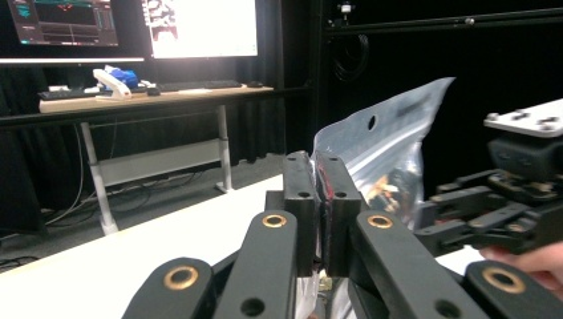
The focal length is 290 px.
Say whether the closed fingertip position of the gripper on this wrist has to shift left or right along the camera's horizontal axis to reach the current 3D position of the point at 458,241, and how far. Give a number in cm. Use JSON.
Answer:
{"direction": "right", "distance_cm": 11.7}

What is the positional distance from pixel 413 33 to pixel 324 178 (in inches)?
52.92

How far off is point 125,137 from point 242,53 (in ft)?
2.774

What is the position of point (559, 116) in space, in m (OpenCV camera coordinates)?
(0.198, -0.030, 0.203)

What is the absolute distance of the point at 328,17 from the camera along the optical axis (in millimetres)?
1443

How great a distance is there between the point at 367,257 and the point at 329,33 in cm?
154.7

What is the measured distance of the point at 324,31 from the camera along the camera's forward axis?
1446 mm

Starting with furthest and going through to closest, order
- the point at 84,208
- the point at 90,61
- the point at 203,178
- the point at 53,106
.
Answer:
1. the point at 203,178
2. the point at 84,208
3. the point at 90,61
4. the point at 53,106

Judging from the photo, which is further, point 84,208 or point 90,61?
point 84,208

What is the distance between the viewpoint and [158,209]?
5.838 feet

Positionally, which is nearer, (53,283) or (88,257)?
(53,283)

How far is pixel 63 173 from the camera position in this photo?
1.650 meters

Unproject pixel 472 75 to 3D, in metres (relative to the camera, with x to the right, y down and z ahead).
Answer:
(0.711, -0.311, 1.057)

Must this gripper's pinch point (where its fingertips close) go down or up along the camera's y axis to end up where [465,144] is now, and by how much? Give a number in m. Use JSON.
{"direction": "up", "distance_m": 0.065}

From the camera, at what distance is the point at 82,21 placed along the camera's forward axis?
1.262 metres

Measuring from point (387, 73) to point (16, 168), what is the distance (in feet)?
5.552

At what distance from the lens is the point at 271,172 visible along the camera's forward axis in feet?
7.789

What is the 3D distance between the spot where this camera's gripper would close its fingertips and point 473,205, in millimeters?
195

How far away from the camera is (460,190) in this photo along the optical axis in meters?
0.248

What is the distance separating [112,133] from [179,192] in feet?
1.994

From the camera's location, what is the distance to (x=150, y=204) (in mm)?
1834

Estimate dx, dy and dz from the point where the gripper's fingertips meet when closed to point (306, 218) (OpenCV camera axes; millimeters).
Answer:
(-3, 10, -31)

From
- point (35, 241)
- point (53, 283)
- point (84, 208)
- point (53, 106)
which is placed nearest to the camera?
point (53, 283)

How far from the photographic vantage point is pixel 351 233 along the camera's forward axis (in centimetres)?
7.7

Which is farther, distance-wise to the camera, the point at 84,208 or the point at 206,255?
the point at 84,208

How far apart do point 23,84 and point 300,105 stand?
1.462 m

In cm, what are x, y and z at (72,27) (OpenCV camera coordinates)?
(-90.9, -57.6, 124.5)
